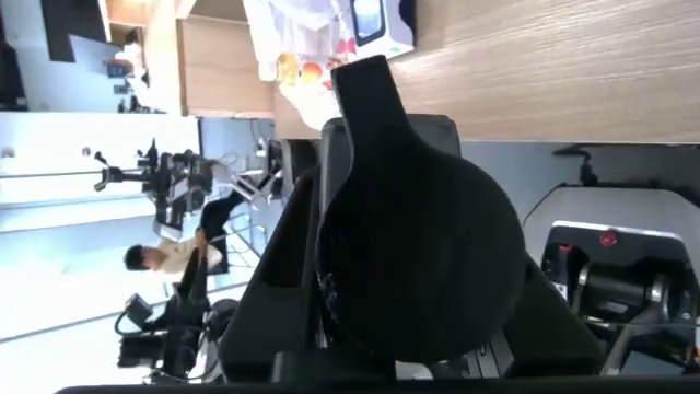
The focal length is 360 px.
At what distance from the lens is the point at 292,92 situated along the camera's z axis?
705 mm

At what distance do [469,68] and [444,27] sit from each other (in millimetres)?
79

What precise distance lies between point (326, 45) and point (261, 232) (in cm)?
277.6

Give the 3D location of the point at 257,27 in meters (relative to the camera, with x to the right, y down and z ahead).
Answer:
(-0.184, -0.337, 0.723)

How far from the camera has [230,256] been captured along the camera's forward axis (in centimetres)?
372.3

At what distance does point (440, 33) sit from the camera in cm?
51.1

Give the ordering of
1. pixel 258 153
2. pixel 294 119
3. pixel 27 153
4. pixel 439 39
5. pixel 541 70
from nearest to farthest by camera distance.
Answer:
1. pixel 541 70
2. pixel 439 39
3. pixel 294 119
4. pixel 258 153
5. pixel 27 153

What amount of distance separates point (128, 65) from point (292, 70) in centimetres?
201.0

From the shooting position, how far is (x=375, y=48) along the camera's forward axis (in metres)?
0.558

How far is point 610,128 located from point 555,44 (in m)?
0.108

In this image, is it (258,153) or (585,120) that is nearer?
(585,120)

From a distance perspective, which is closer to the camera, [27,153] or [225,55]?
[225,55]

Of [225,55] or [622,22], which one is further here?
[225,55]

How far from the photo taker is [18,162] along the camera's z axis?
389.0 centimetres

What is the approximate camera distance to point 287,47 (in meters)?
0.793

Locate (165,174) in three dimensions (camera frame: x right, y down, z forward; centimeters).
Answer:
(-103.4, -11.3, 202.3)

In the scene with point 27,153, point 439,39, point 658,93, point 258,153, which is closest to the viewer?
point 658,93

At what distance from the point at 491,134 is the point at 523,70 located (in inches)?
3.16

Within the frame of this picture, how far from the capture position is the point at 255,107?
3.641 feet

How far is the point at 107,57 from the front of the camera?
7.260 feet

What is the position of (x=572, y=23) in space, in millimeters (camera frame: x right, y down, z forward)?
(226, -172, 359)

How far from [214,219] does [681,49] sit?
3406 millimetres

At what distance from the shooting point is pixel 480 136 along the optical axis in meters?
0.464
